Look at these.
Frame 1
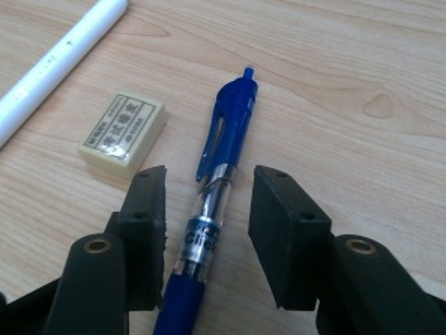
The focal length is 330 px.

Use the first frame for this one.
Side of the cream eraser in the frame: left.
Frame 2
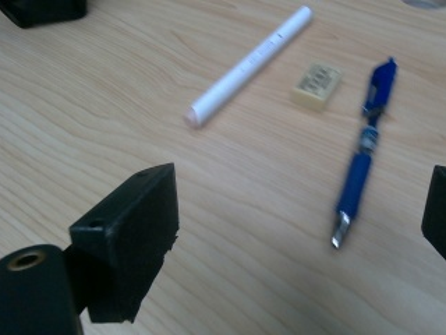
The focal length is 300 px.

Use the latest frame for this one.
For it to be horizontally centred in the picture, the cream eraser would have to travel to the left.
